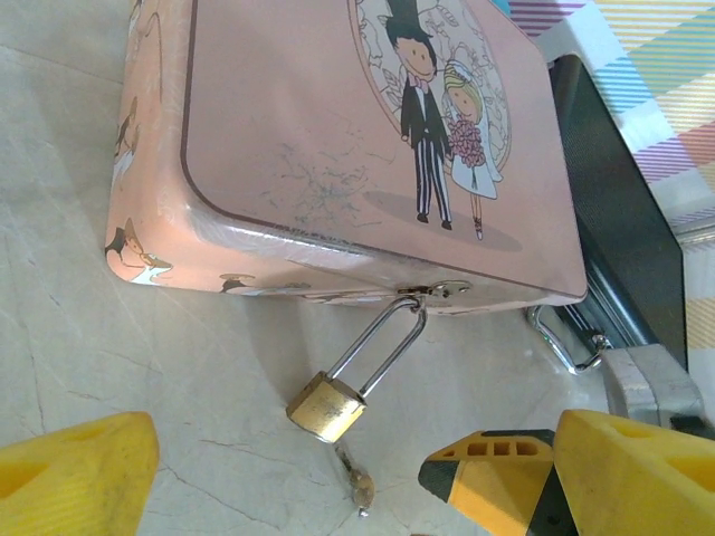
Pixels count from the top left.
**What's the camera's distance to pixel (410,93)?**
Roughly 18.1 cm

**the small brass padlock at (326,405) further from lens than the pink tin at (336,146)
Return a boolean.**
True

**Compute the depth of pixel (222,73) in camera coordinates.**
Roughly 12.2 cm

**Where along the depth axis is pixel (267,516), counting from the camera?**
Roughly 19.1 cm

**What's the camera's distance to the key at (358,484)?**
Roughly 22.6 cm

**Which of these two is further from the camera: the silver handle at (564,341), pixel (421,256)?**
The silver handle at (564,341)

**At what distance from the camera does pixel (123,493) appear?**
Roughly 8.1 cm

